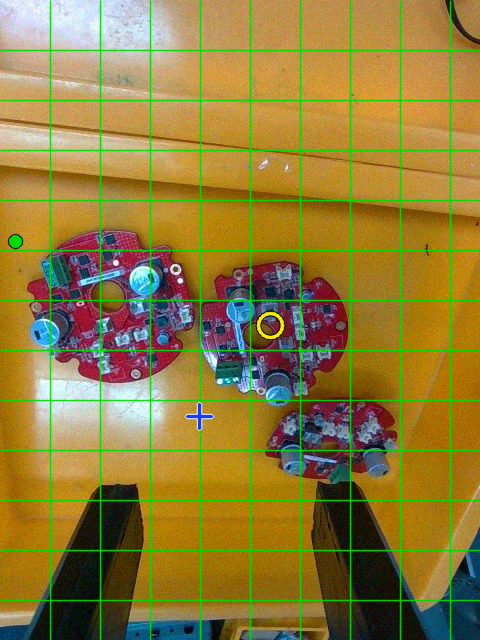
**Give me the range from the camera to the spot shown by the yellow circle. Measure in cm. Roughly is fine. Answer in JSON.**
{"estimate_cm": 24}

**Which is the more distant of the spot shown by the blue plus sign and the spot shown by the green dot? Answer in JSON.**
{"estimate": "spot shown by the blue plus sign"}

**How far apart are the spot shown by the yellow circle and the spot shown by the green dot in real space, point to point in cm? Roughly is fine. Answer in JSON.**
{"estimate_cm": 15}

